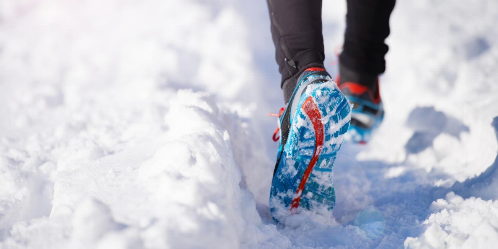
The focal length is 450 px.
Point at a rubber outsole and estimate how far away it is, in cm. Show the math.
Position in the image: (311, 152)
Endpoints: (280, 219), (332, 83)
Span in the image = √((332 − 280)² + (219 − 83)²) = 146 px
Physical span ≈ 24.0 cm
Depth = focal length × physical span ÷ span in the image = 450 × 24.0 ÷ 146 = 74.0 cm
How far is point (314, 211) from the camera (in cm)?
76.1
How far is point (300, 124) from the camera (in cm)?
71.5
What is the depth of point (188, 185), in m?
0.58
